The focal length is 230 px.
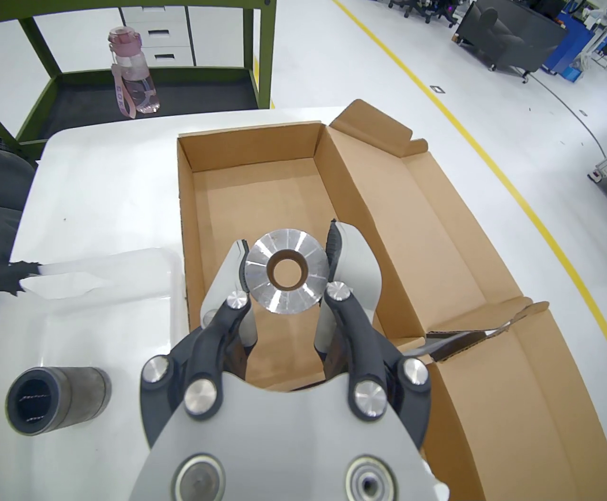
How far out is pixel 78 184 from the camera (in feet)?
1.085

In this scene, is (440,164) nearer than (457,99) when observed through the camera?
Yes

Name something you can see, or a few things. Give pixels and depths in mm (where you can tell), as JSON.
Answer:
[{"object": "dark grey cylindrical sleeve", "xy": [54, 400]}, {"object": "pink bottle", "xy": [133, 78], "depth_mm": 601}]

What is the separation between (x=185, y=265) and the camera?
222mm

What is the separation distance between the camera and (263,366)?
24.7 centimetres

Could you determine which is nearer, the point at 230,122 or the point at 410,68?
the point at 230,122

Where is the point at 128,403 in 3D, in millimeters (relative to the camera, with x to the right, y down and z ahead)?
(-174, 168, 220)

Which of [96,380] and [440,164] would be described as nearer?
[96,380]

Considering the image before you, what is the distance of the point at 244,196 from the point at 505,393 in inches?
16.09

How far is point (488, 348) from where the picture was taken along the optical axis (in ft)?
0.817

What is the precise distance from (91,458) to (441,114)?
2315mm

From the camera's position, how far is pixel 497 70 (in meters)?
2.441

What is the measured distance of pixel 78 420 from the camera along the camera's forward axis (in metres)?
0.177

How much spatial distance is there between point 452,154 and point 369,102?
2.253ft

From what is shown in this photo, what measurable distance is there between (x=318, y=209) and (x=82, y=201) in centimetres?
35.0

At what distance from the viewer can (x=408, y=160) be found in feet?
1.478

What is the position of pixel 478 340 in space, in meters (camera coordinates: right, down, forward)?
(0.163, 0.090, 0.192)

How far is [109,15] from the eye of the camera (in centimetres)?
190.0
